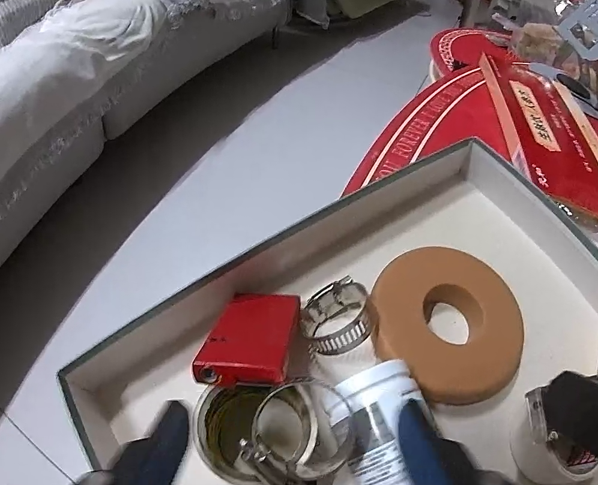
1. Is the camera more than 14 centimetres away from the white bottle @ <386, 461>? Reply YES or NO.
NO.
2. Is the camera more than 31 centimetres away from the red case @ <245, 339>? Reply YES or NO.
NO.
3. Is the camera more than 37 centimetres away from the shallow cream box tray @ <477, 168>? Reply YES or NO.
NO.
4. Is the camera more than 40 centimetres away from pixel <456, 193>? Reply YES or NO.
NO.
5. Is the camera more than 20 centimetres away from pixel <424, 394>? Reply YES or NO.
NO.
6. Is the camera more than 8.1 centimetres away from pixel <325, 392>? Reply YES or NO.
YES.
